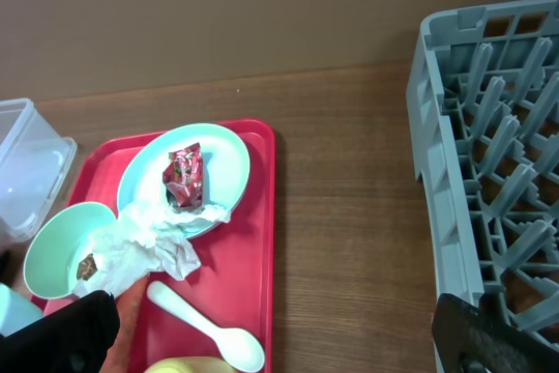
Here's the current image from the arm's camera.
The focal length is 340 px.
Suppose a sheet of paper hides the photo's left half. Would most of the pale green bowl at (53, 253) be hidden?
yes

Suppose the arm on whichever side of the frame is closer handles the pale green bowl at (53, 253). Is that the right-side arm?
no

